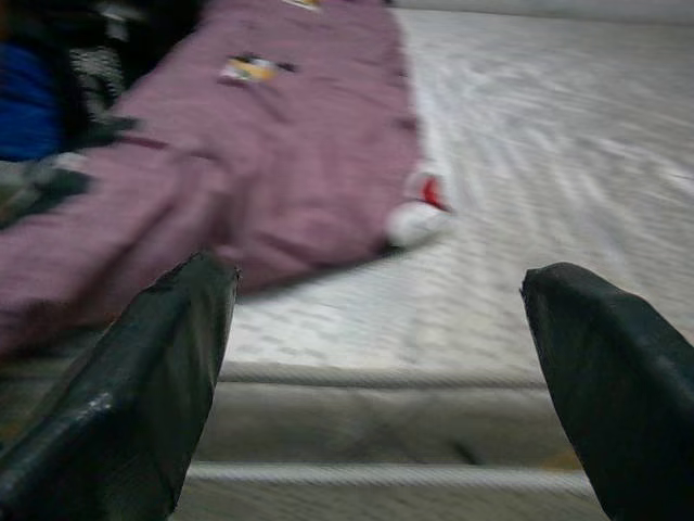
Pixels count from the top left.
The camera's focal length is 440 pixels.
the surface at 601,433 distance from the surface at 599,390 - 7 millimeters
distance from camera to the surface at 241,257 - 312 millimeters
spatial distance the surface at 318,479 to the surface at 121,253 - 194 millimeters
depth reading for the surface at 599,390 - 73 millimeters
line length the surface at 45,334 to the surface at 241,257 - 125 millimeters
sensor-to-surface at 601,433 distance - 73 millimeters
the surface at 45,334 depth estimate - 262 millimeters
